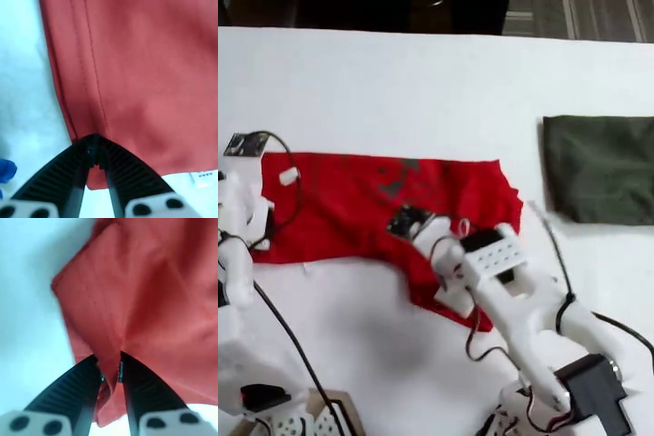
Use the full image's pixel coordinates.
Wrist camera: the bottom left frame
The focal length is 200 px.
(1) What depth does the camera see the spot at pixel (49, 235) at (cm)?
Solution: 11 cm, roughly.
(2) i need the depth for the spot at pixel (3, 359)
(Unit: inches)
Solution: The camera is 6 in from the spot at pixel (3, 359).
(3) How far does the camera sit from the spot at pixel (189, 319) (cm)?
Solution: It's about 13 cm away.
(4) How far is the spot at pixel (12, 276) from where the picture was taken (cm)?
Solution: Roughly 12 cm from the viewpoint.
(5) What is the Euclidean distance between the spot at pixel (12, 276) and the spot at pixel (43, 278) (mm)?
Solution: About 17 mm, straight-line.
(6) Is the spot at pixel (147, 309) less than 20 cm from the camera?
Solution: Yes.
